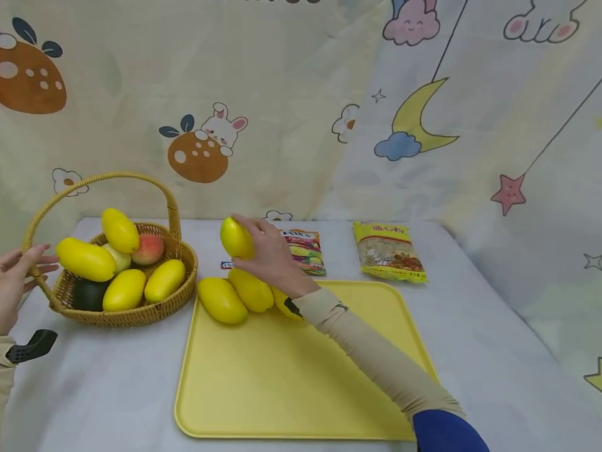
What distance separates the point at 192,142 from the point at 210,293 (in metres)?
0.347

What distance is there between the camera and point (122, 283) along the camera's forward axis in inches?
19.83

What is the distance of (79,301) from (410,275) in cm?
66.7

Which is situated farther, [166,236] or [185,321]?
[166,236]

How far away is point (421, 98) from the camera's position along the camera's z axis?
25.01 inches

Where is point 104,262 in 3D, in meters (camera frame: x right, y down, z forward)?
(-0.352, 0.073, 0.483)

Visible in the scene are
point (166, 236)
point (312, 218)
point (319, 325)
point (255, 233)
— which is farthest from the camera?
point (312, 218)

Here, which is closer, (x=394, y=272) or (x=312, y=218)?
(x=394, y=272)

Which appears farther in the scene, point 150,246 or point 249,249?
point 150,246

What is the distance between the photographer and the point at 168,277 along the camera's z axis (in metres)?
0.551

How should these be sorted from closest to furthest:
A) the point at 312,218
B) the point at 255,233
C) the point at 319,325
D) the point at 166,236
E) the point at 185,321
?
the point at 319,325 < the point at 255,233 < the point at 185,321 < the point at 166,236 < the point at 312,218

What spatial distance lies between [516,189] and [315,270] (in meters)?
0.470

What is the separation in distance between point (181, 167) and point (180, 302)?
1.075 ft

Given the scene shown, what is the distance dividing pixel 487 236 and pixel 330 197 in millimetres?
381

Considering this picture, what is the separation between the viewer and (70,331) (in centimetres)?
48.8

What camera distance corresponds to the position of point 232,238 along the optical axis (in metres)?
0.471

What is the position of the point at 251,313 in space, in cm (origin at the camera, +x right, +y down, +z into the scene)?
(-9.7, 18.8, 55.7)

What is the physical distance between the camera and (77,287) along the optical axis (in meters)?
0.487

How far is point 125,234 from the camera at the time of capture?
1.730ft

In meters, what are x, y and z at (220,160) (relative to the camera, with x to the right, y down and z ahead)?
(-0.178, -0.160, 0.626)

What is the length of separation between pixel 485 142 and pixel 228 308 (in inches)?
26.79

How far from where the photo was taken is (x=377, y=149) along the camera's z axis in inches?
27.45

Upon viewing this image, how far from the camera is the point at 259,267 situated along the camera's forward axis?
16.96 inches
